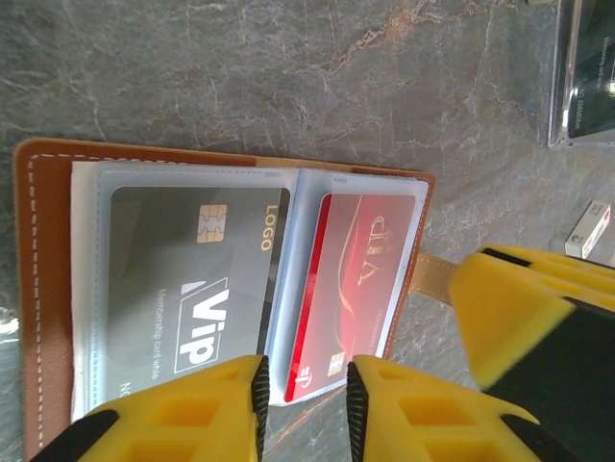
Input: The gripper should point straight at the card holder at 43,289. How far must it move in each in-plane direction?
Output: Left: 6.4 cm, then up: 2.0 cm
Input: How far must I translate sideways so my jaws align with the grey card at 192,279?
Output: Left: 3.3 cm
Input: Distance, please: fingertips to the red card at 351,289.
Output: 6.3 cm
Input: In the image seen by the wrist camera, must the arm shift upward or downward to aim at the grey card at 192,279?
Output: Up
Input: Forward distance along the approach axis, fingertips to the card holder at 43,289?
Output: 0.6 cm
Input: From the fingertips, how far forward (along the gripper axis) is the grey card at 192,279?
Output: 2.2 cm
